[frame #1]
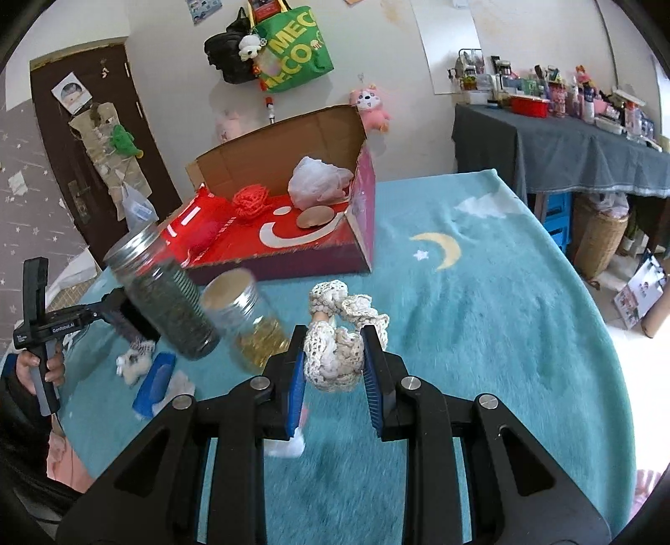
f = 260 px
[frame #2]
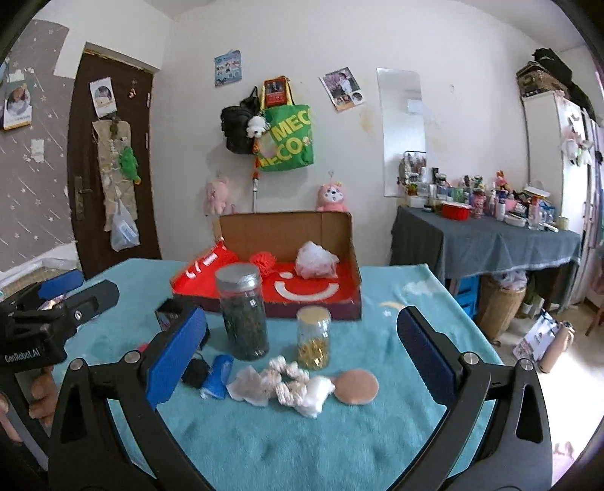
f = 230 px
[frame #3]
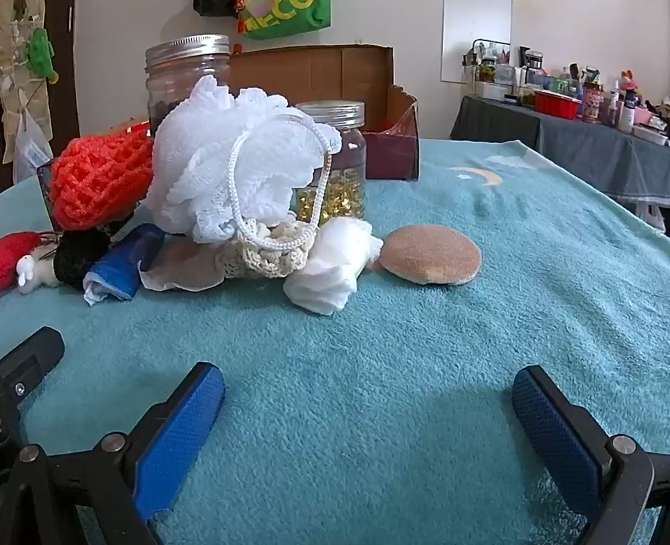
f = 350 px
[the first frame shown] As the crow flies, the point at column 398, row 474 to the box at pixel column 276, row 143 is 19 inches.
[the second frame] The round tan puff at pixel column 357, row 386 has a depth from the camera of 9 inches.
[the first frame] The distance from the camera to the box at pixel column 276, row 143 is 17 inches.
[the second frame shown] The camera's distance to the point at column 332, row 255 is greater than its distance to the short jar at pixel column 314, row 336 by 11 inches.
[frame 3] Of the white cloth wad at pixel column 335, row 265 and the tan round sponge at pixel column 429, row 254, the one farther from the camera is the tan round sponge.
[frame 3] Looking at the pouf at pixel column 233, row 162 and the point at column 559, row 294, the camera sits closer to the pouf at pixel column 233, row 162.
